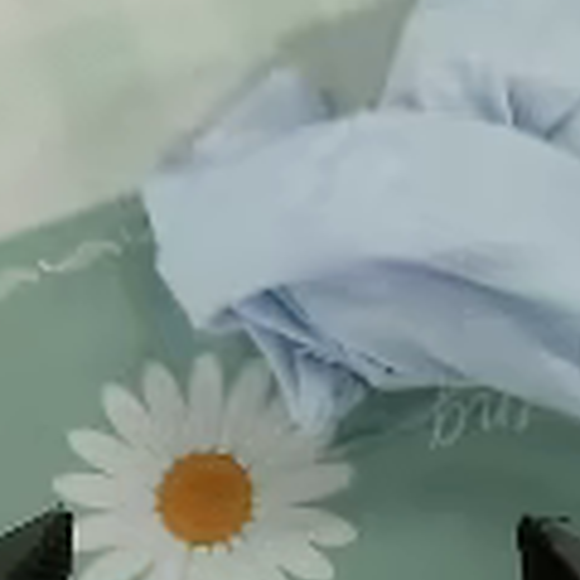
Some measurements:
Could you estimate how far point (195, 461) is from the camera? 18.2 inches.
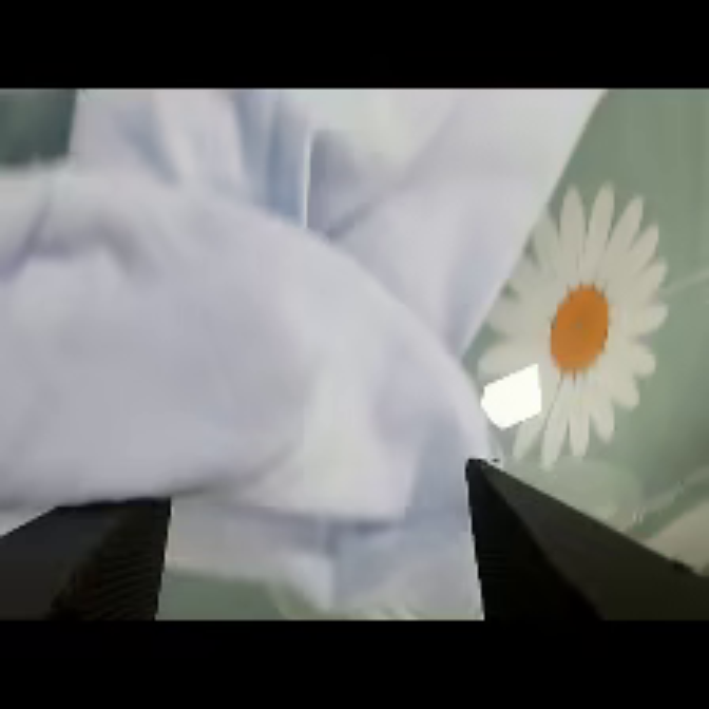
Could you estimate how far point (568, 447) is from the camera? 13.8 inches.
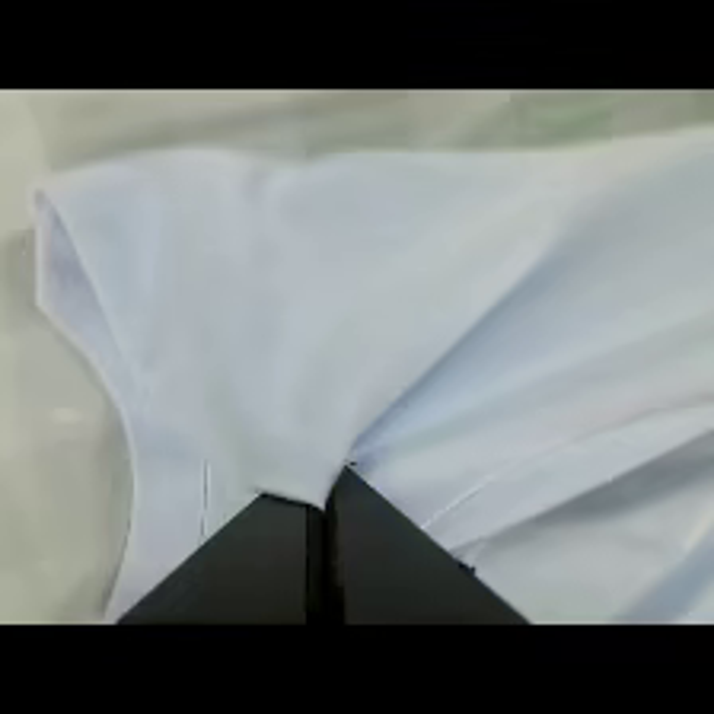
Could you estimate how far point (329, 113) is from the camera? 9.7 inches.
